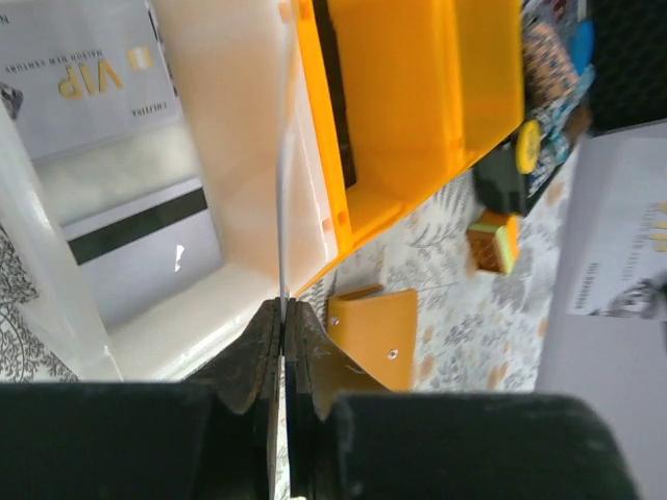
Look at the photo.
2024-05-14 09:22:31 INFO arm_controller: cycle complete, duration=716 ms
In this image, is pixel (x=443, y=181) over 60cm away from the camera?

No

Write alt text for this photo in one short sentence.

A dark gripper hovers above white and orange plastic trays, with silver cards lying in the white one.

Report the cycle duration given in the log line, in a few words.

716 ms

Between pixel (x=241, y=303) and pixel (x=645, y=476), how much farther out is the latter, in centimeters? A rough figure will do.

54

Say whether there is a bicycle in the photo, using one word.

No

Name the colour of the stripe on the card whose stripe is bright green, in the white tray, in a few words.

The stripe is black, not green.

How far into the scene is the white tray at pixel (x=162, y=333), counting from the camera, in centimeters? A rough figure will do.

21

Taking 20cm as the threshold, is pixel (x=273, y=370) beyond it from the camera?

No

